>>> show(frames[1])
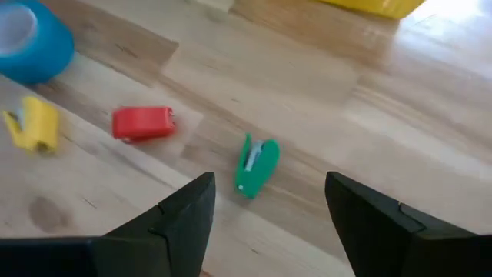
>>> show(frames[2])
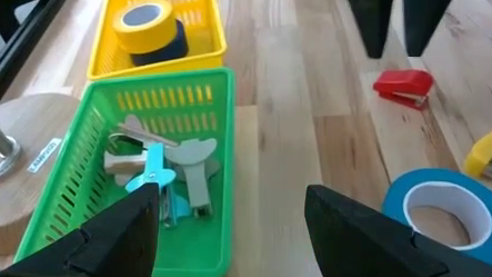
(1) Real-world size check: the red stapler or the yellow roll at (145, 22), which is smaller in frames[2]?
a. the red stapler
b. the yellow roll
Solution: a
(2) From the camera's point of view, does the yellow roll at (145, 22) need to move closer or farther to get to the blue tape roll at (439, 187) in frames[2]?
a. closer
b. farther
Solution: a
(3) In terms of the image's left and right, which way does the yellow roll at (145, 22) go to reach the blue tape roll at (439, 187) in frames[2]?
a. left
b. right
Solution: b
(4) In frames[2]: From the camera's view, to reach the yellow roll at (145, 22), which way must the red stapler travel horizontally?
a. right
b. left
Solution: b
